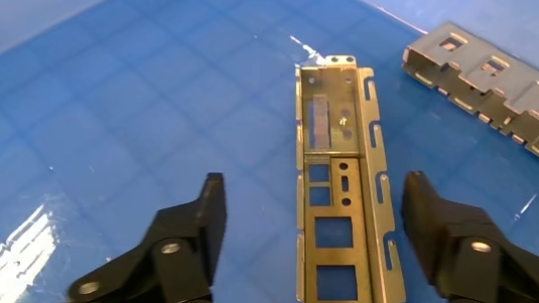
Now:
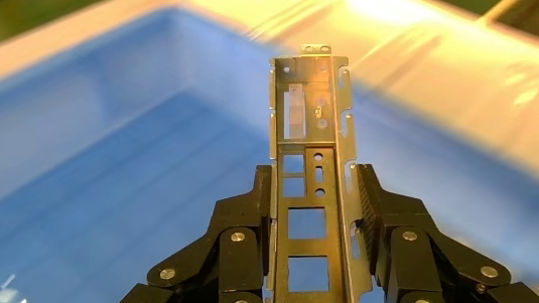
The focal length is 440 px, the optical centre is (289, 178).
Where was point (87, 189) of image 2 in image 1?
[112, 39]
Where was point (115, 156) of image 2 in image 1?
[146, 6]
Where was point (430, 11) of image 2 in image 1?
out of view
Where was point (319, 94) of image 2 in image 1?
moved
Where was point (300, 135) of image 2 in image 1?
moved
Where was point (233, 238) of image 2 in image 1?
on the gripper
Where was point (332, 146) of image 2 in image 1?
moved
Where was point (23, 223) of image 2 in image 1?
[39, 72]
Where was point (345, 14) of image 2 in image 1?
out of view
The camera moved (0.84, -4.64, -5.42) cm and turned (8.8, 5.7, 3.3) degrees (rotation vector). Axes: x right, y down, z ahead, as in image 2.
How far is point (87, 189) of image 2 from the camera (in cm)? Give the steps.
In image 1: (112, 39)
Lens distortion: small
Without the rotation = (112, 39) rotated by (-8.8, -5.7, -3.3) degrees = (60, 117)
Parallax in y = 117 - 189 = -72 px
Pixels from centre = 117 - 178 = -61 px
Depth = (focal length * move down - pixels from centre * move ahead) / parallax = (440 * (-4.64) - (-61) * (-5.42)) / (-72) = (-2041.6 - 330.62) / (-72) = -2372.22 / (-72) = 32.9 cm
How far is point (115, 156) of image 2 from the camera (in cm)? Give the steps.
In image 1: (146, 6)
Lens distortion: small
Without the rotation = (146, 6) rotated by (-8.8, -5.7, -3.3) degrees = (96, 85)
Parallax in y = 85 - 156 = -71 px
Pixels from centre = 85 - 178 = -93 px
Depth = (focal length * move down - pixels from centre * move ahead) / parallax = (440 * (-4.64) - (-93) * (-5.42)) / (-71) = (-2041.6 - 504.06) / (-71) = -2545.66 / (-71) = 35.9 cm
